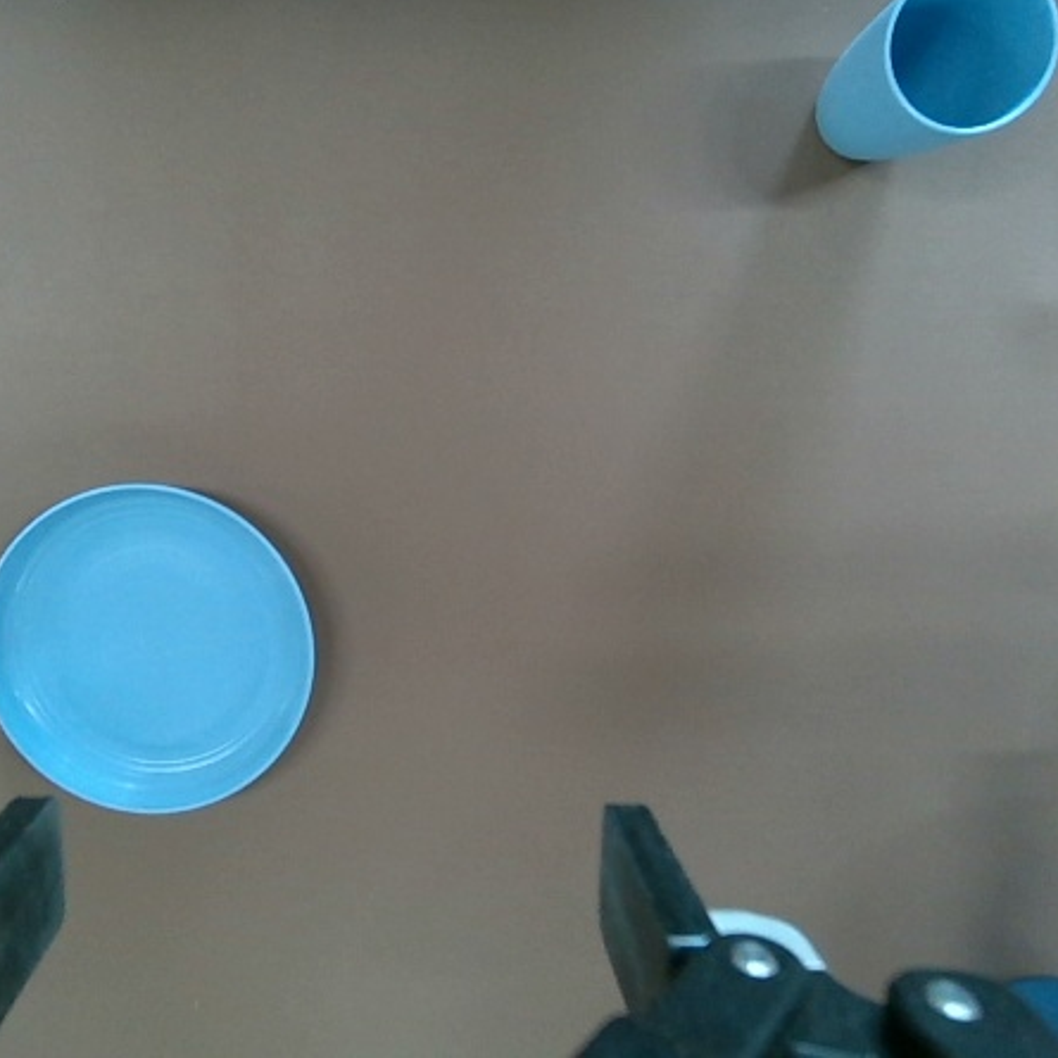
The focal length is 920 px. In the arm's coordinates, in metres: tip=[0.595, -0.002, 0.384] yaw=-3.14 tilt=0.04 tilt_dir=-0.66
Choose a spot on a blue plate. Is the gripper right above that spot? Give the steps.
Blue plate: at (143, 628)
Spot straight below the gripper: (397, 532)
Offset right in the picture ≈ -0.154 m
Offset up in the picture ≈ -0.058 m
Picture right, in the arm's axes = (cos(yaw), sin(yaw)) = (cos(-3.14), sin(-3.14)) = (-1.000, -0.002)
Picture up, in the arm's axes = (-sin(yaw), cos(yaw)) = (0.002, -1.000)
Move = offset right × picture right + offset up × picture up = -0.154 × (-1.000, -0.002) + (-0.058) × (0.002, -1.000) = (0.154, 0.058) m
Goal = tip + move = (0.595, -0.002) + (0.154, 0.058) = (0.749, 0.056) m
Length of the move = √(0.154² + 0.058²) = 0.165 m
Lined up (within 0.02 m)? 0.165 ≥ 0.02, so no
